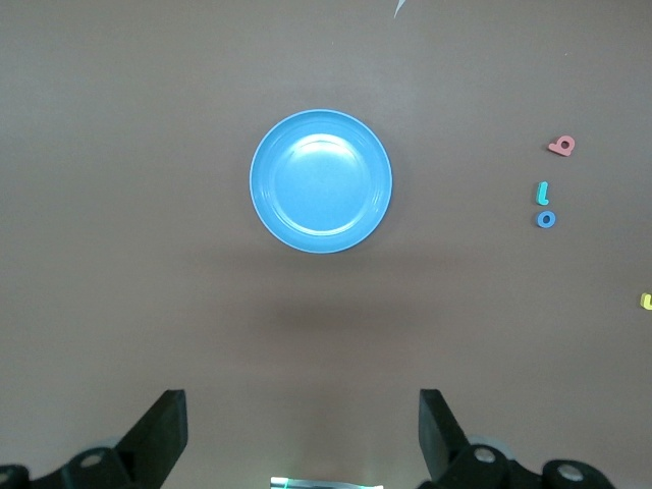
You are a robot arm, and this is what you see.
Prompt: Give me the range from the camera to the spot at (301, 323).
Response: about 61.1 cm

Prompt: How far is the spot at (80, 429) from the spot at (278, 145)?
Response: about 58.6 cm

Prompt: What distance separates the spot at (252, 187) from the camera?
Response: about 55.0 cm

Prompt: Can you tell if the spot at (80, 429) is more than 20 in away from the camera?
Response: yes

